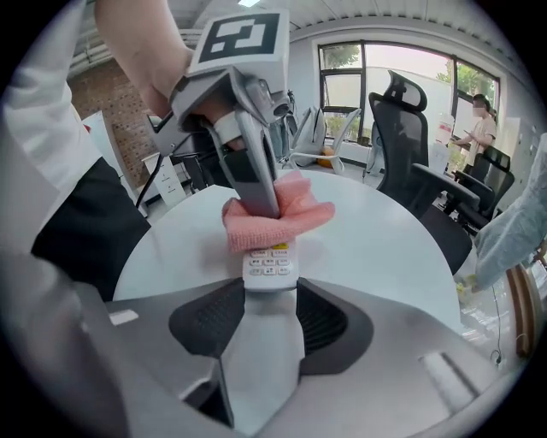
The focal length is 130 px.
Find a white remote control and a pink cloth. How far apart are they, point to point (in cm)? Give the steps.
White remote control: pixel (269, 263), depth ≈ 11.4 cm
Pink cloth: pixel (274, 218), depth ≈ 12.9 cm
Offset across the image ≈ 4.1 cm
Depth offset = 12.9 − 11.4 = 1.5 cm
Straight-line distance = √(offset across the image² + depth offset²) = √(4.1² + 1.5²) = 4.4 cm
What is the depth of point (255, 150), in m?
0.090
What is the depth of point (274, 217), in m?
0.129
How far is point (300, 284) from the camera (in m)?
0.096
